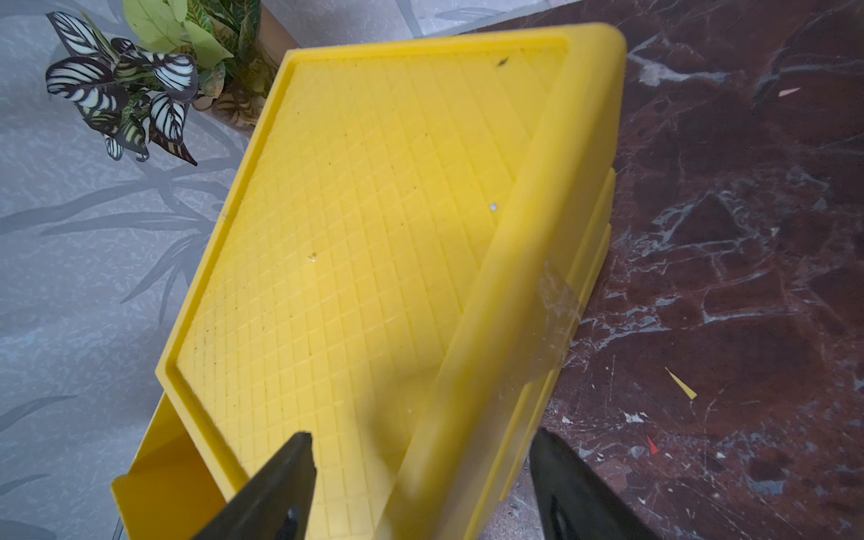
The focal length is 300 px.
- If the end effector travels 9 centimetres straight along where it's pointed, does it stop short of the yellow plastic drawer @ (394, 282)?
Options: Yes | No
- No
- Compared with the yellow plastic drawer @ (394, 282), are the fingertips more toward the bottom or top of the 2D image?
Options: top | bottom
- bottom
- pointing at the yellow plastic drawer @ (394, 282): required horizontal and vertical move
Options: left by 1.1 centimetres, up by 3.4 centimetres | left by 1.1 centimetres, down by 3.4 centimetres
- left by 1.1 centimetres, up by 3.4 centimetres
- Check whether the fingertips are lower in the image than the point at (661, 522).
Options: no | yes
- no
